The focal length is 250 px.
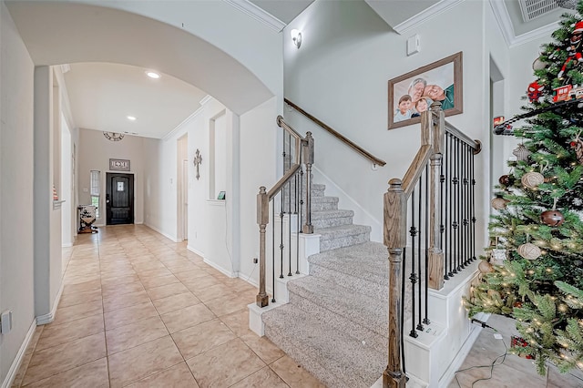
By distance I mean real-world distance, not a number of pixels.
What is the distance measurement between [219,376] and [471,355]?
1.67 m

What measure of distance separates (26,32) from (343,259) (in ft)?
10.0

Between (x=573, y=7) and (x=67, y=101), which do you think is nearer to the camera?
(x=573, y=7)

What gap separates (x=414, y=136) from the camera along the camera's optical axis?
2727 millimetres

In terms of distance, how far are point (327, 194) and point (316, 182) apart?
30cm

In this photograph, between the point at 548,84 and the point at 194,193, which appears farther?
the point at 194,193

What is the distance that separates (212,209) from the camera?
416 centimetres

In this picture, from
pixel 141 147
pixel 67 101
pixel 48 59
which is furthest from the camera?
pixel 141 147

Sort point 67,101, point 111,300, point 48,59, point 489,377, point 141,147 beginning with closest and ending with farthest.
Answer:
1. point 489,377
2. point 48,59
3. point 111,300
4. point 67,101
5. point 141,147

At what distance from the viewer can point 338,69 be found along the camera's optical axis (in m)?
3.57

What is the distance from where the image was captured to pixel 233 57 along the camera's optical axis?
2480mm

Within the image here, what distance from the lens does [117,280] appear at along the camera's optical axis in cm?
345

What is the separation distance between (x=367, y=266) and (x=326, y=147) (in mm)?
2115

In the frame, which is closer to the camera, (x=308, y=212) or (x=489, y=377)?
(x=489, y=377)

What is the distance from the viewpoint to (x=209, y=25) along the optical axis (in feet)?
7.52

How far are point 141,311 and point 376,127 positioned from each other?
10.8 feet

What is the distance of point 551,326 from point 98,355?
2.89m

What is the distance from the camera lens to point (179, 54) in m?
2.43

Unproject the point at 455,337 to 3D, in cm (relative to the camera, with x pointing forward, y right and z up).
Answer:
(160, 104, -91)

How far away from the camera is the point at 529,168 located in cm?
155

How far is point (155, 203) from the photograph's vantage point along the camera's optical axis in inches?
313

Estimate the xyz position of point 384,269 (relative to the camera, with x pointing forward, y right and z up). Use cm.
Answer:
(200, 74, -59)

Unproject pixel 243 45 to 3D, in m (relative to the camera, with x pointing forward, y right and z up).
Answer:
(2.56, -0.48, 1.50)
